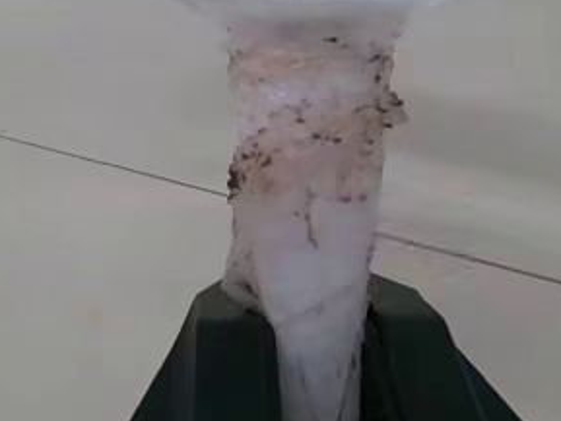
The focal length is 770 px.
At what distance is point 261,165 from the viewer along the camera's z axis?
76mm

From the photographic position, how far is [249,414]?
0.209 ft

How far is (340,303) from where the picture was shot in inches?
2.95

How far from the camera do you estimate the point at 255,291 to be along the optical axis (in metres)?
0.076

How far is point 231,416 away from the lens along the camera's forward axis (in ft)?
0.208

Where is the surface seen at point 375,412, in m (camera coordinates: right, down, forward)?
(0.008, 0.018, 0.070)

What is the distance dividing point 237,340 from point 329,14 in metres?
0.036

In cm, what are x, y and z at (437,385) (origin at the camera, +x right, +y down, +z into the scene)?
(1.4, 1.6, 6.9)

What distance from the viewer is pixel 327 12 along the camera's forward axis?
8.2 centimetres

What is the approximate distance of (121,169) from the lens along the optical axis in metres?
0.220

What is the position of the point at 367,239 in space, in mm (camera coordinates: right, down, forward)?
(9, 3, 77)

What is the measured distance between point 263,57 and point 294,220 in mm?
17

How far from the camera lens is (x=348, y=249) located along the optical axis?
76mm

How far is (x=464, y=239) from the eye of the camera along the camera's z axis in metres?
0.199
